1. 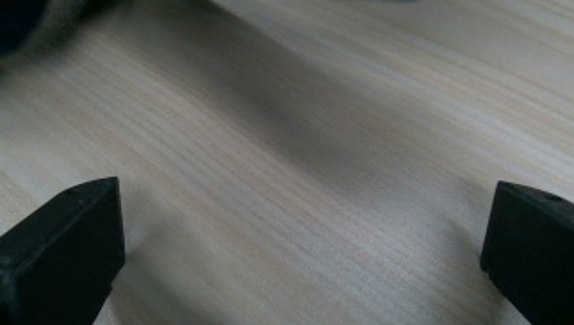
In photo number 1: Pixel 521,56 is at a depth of 13.5 cm.
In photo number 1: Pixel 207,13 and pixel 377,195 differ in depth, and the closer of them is pixel 377,195.
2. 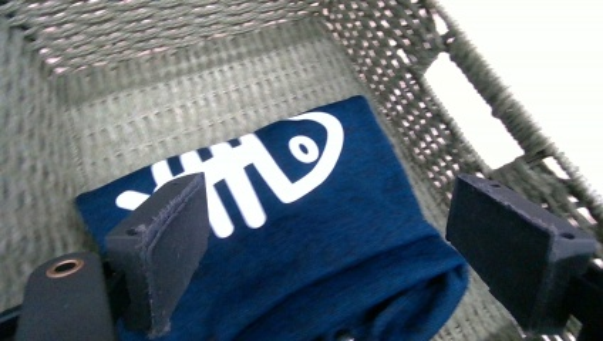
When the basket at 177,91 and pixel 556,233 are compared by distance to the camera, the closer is pixel 556,233.
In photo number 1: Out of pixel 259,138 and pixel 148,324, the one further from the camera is pixel 259,138.
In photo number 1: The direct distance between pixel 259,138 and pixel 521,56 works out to 9.4 cm.
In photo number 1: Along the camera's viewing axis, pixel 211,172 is 11.0 cm out.
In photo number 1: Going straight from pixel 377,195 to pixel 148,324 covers 6.8 cm.
